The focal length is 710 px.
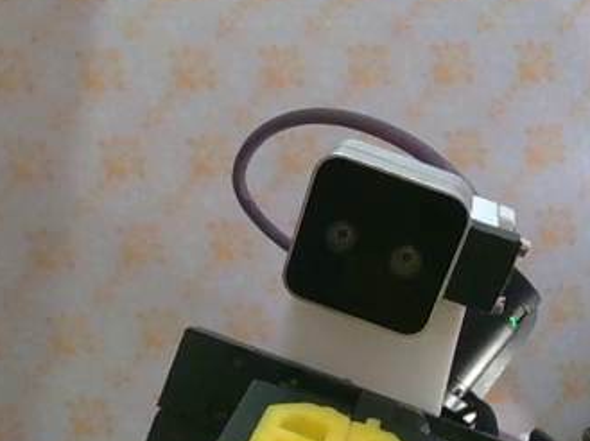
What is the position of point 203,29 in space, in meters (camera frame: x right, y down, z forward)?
(-0.096, -0.202, 0.772)

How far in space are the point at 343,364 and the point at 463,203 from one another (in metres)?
0.061

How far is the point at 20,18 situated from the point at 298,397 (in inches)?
27.41

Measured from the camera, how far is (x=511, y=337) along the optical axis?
27.7 cm

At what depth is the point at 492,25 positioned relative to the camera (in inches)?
31.00

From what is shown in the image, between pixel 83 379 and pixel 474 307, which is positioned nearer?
pixel 474 307

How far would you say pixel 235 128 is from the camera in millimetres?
780

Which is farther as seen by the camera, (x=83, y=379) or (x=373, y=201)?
(x=83, y=379)

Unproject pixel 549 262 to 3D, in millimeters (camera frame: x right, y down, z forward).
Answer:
(302, 50, 813)

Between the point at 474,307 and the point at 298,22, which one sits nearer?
the point at 474,307

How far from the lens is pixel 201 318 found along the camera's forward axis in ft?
2.579

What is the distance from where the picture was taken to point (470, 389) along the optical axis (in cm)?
27.6

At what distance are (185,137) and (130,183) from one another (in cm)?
7.8

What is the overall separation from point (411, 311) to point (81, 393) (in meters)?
0.670

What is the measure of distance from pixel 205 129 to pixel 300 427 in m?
0.640

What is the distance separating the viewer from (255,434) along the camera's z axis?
15.1cm

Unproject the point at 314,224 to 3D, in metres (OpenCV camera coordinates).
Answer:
(0.005, 0.001, 0.184)

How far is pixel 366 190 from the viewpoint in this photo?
0.180 meters

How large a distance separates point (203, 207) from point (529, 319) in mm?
538

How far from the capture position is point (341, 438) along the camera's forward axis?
0.159 metres

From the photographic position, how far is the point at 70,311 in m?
0.775
